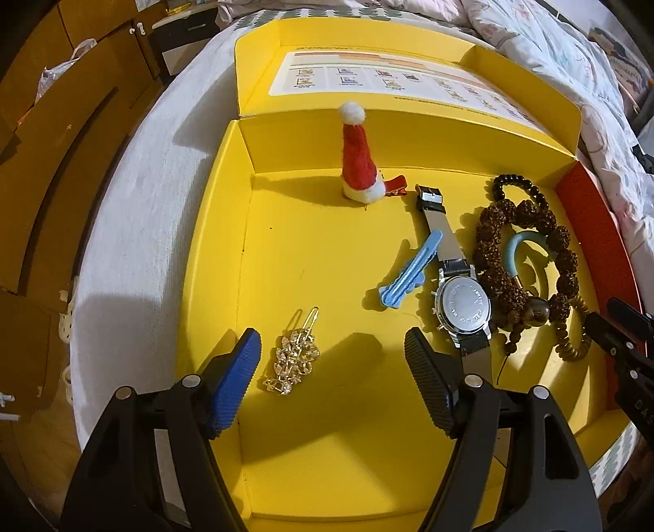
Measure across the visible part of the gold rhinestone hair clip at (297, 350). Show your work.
Real size ≈ 2.1 cm
Edge pixels: (280, 344), (317, 357)
Apparent size = √((317 − 280)² + (357 − 344)²) = 39 px
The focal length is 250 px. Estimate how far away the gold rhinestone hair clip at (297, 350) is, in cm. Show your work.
Depth = focal length × real size ÷ apparent size = 250 × 2.1 ÷ 39 = 13.5 cm
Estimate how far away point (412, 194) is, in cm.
17.6
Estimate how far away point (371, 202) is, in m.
0.166
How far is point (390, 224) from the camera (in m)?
0.165
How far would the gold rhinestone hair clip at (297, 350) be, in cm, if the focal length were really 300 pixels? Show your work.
Depth = focal length × real size ÷ apparent size = 300 × 2.1 ÷ 39 = 16.2 cm
